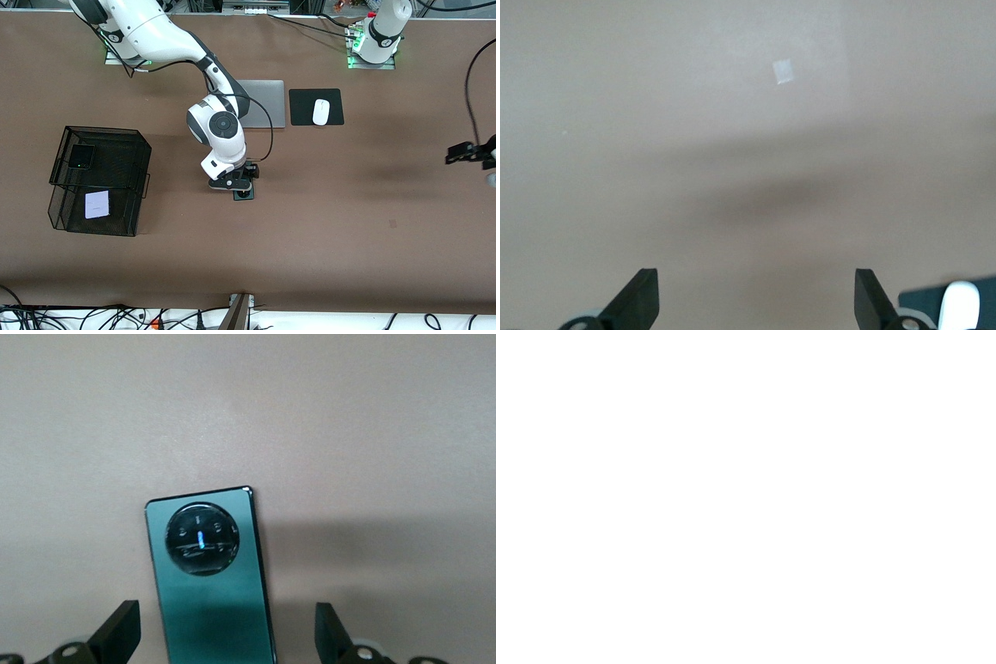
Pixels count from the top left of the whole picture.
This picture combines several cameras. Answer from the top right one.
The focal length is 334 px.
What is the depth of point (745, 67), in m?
0.469
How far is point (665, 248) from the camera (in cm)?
51.7
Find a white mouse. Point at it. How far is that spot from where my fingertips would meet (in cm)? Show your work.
Where the fingertips would meet: pixel (756, 276), depth ≈ 16.4 cm
White mouse: pixel (960, 306), depth ≈ 53.6 cm
Ahead = object depth - fingertip depth = 53.6 - 16.4 = 37.2 cm
Right of the fingertips ≈ 30.7 cm
Down from the fingertips ≈ 19.1 cm
Total distance = sqrt(ahead^2 + right^2 + down^2) = sqrt(37.2^2 + 30.7^2 + 19.1^2) = 51.9 cm
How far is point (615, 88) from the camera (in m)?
0.468
